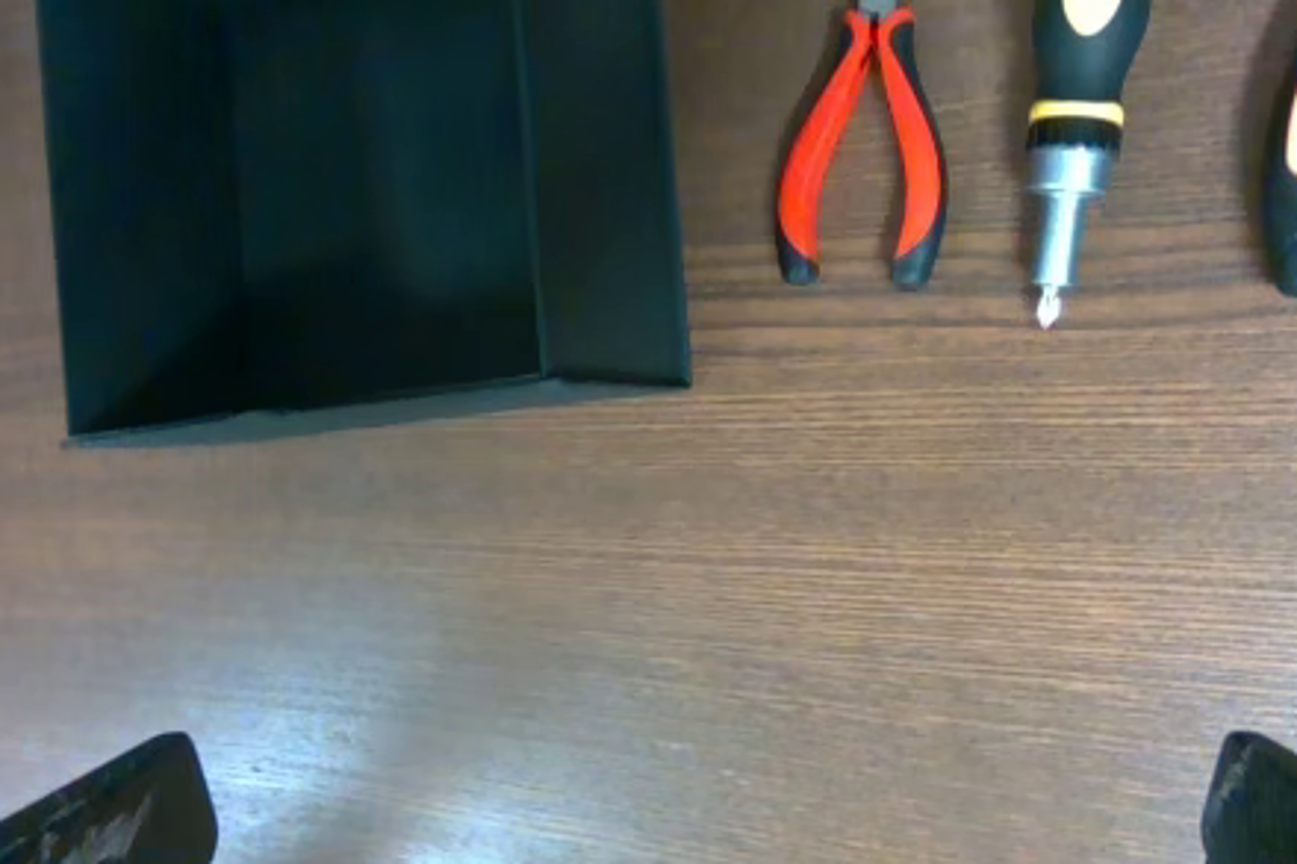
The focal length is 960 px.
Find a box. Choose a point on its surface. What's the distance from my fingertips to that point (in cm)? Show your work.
Where the fingertips would meet: pixel (717, 785), depth ≈ 9.5 cm
Box: pixel (369, 240), depth ≈ 37.2 cm
Ahead = object depth - fingertip depth = 37.2 - 9.5 = 27.7 cm
Right of the fingertips ≈ -13.6 cm
Down from the fingertips ≈ -11.0 cm
Total distance = √(ahead² + right² + down²) = √(27.7² + (-13.6)² + (-11.0)²) = 32.8 cm
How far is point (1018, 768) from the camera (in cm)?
28.2
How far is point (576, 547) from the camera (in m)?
0.339
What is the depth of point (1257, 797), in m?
0.081
